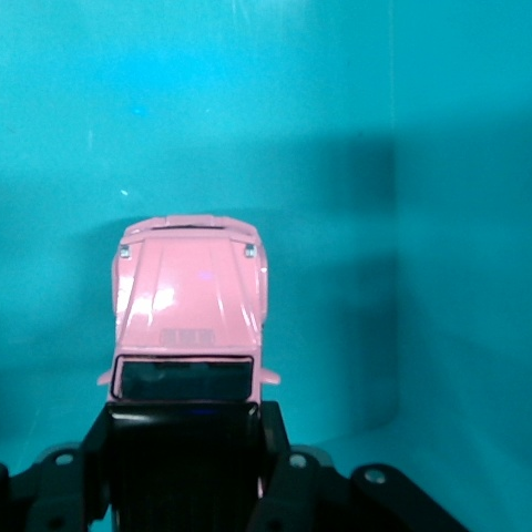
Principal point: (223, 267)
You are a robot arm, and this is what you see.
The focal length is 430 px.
Where in 3D space is the pink jeep toy, relative to the camera? Use the camera axes x right, y down, z forward and give the answer in cm. (-1.2, 0.2, 14.9)
